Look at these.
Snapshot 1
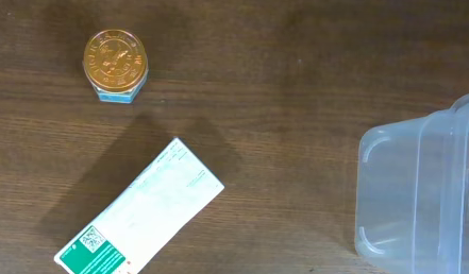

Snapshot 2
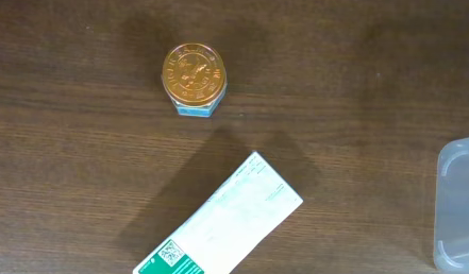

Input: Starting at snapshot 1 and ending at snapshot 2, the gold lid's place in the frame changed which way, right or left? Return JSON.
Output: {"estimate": "right"}
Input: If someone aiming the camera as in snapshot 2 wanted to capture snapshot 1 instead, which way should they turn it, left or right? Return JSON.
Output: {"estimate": "right"}
